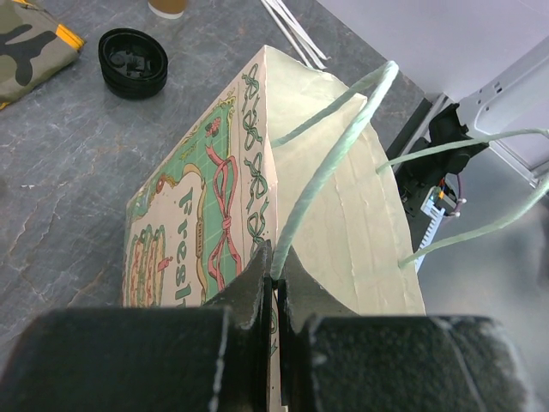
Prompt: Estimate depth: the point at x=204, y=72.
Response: 57 cm

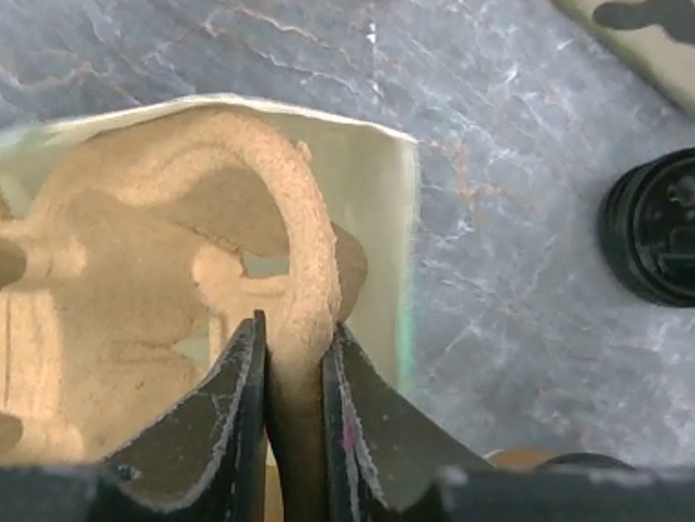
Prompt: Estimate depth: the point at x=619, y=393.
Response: 45 cm

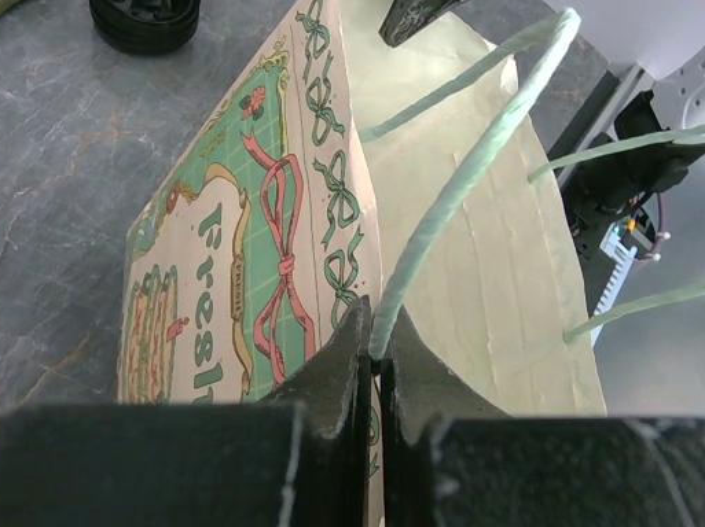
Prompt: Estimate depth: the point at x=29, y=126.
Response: 43 cm

